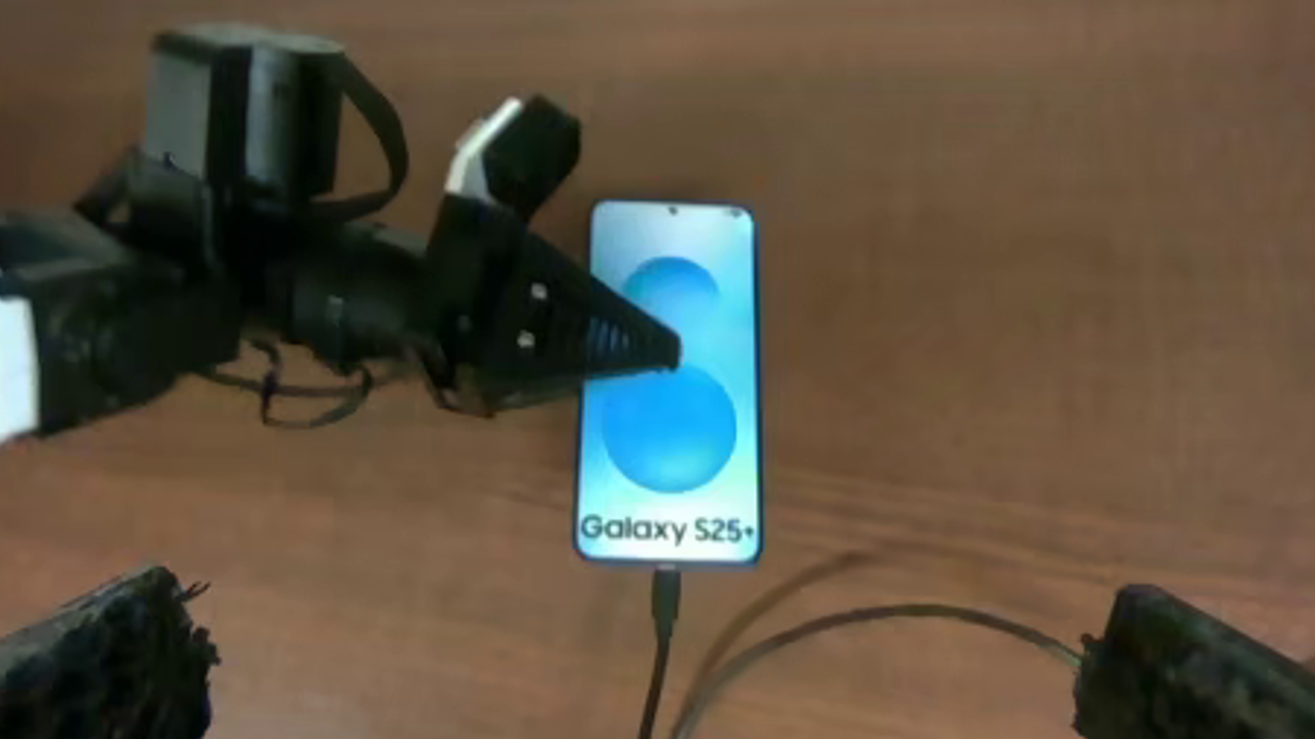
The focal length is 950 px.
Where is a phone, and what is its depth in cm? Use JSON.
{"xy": [670, 436], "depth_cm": 39.2}
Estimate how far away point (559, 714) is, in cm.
42.2
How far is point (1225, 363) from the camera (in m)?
0.412
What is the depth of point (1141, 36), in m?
0.496
